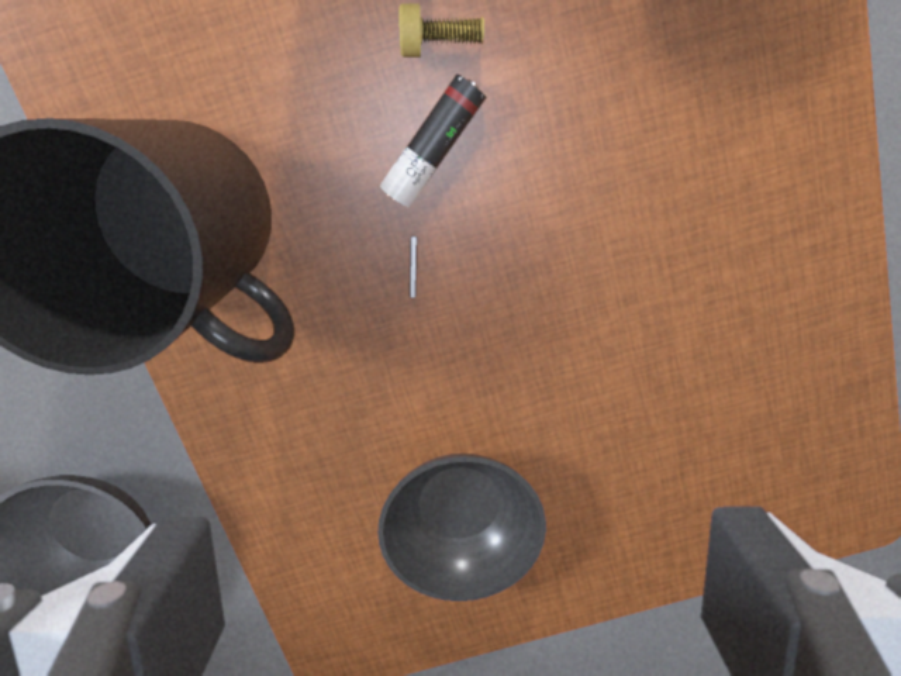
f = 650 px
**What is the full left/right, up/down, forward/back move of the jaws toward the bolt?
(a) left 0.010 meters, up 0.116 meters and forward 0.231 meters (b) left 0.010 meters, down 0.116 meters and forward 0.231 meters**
(a)

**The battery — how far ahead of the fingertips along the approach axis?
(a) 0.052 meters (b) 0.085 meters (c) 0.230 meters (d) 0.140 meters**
(c)

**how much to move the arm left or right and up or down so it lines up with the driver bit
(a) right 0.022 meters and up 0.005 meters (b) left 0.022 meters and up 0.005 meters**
(b)

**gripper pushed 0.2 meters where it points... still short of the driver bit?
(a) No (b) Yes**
(b)

